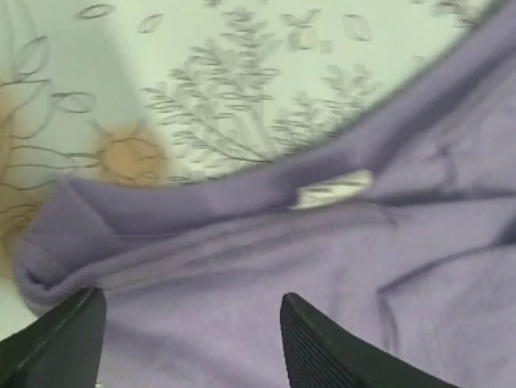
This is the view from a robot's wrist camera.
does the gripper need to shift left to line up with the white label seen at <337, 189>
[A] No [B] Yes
[A] No

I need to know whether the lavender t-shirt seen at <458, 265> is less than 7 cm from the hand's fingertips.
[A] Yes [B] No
[B] No

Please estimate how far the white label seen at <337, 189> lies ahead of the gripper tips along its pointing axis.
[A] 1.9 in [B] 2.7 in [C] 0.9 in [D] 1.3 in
[A] 1.9 in

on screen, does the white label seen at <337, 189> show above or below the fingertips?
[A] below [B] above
[B] above

